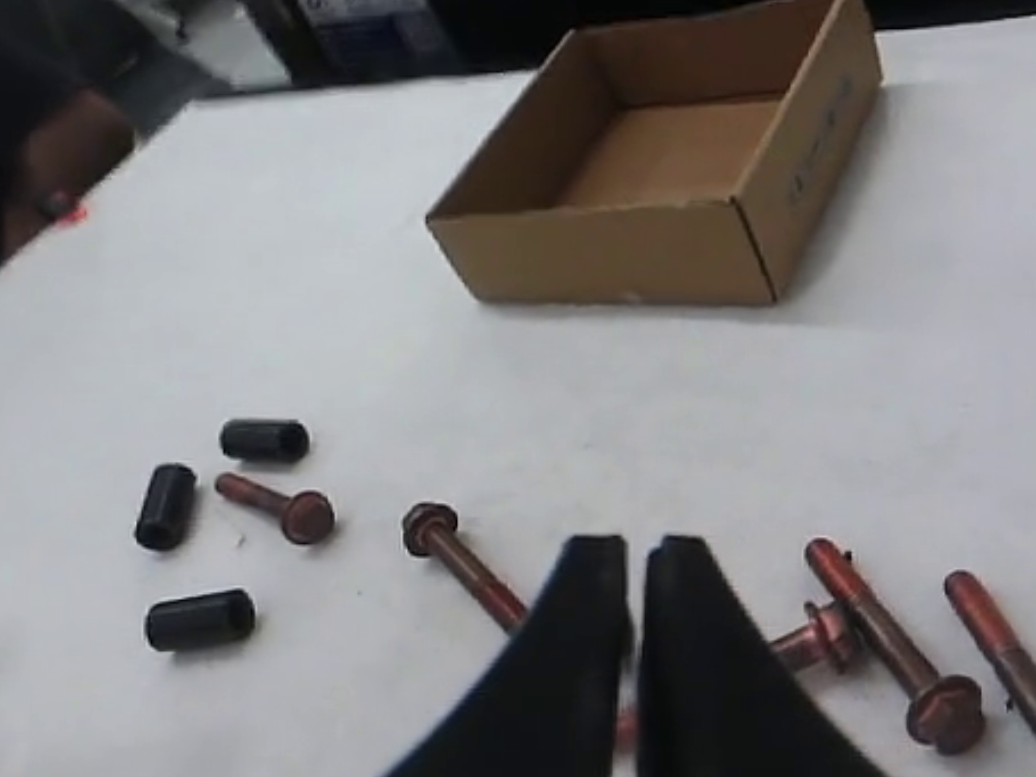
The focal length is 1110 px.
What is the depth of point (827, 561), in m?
0.32
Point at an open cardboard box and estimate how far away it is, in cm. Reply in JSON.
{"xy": [670, 146], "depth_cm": 53.2}
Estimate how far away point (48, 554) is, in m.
0.48
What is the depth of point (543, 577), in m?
0.37
